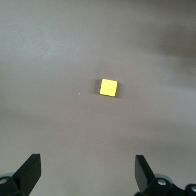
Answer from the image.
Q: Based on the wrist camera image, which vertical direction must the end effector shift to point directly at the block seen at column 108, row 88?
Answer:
Up.
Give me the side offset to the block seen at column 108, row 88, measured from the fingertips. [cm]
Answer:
Right 4.2 centimeters.
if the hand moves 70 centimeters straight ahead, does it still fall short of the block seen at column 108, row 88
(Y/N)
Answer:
N.
